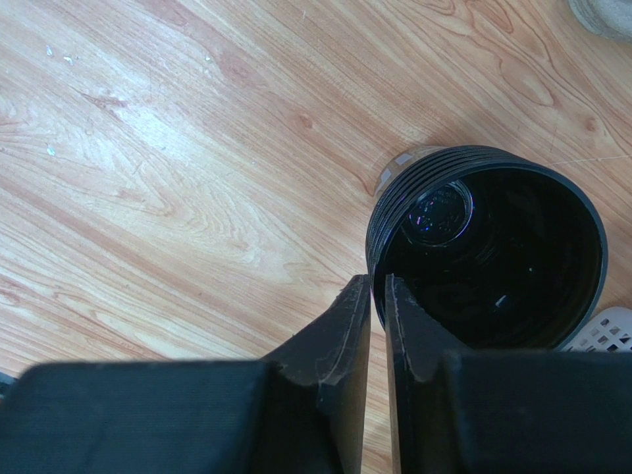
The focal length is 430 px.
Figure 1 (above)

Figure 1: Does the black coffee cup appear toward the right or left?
Right
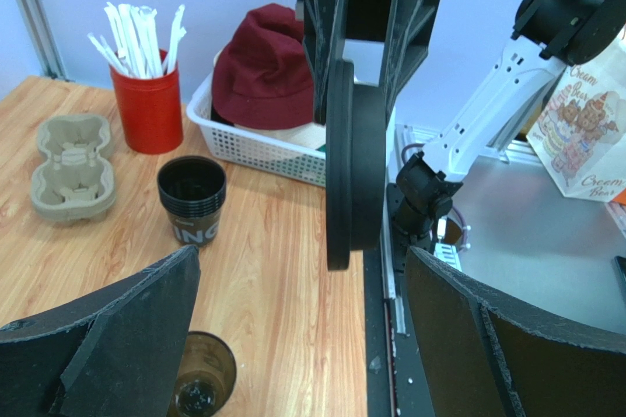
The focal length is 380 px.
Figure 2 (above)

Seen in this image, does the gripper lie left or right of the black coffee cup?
Right
